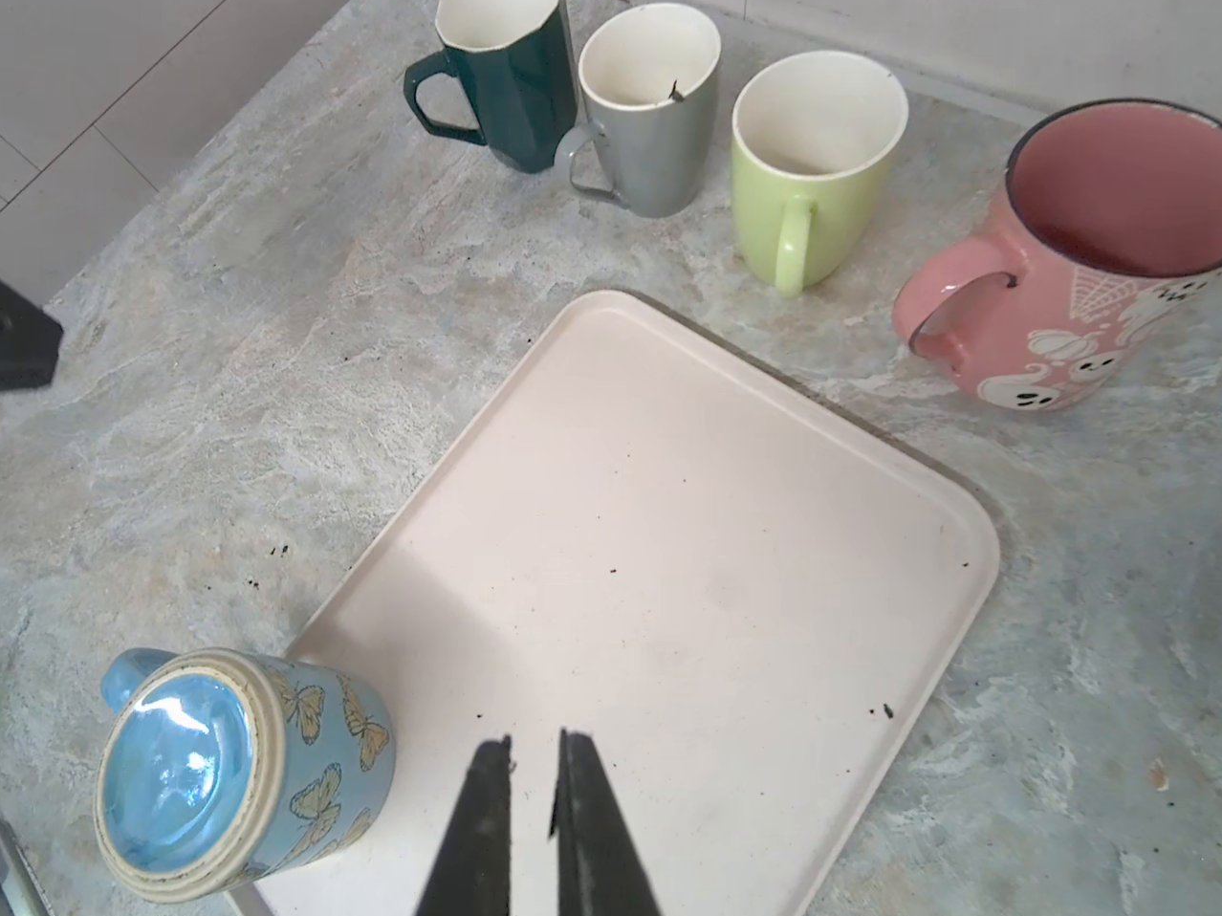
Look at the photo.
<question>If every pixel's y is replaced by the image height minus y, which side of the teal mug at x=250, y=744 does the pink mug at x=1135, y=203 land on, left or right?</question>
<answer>right</answer>
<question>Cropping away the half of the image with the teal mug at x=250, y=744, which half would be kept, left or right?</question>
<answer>right</answer>
